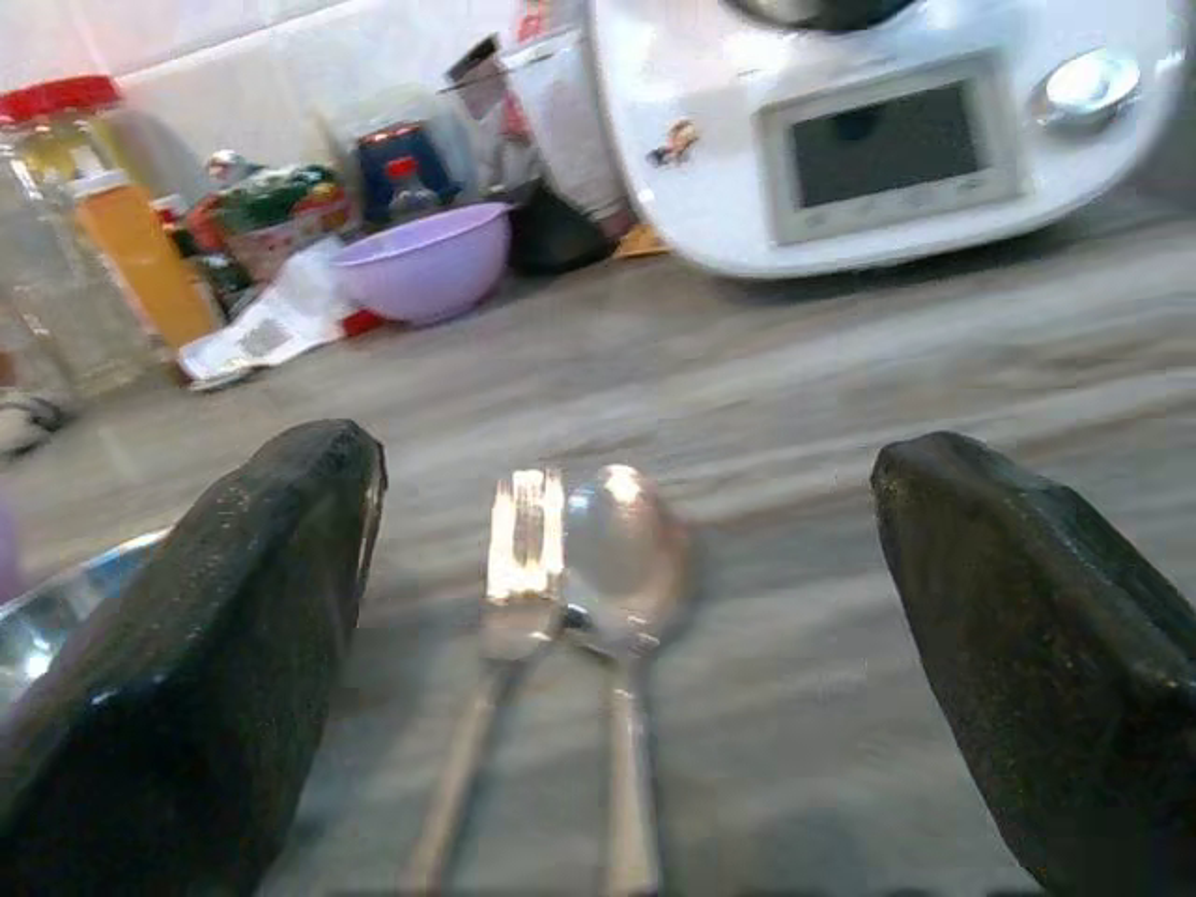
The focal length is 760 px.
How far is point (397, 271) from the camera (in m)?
0.560
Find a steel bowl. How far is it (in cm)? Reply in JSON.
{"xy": [40, 617], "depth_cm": 25.0}
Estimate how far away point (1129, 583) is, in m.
0.064
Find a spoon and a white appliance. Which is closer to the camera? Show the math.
Spoon: at (621, 602), depth ~ 22.2 cm
White appliance: at (890, 131), depth ~ 38.2 cm
Depths: 22.2 < 38.2
Closer: spoon
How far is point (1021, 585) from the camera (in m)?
0.070
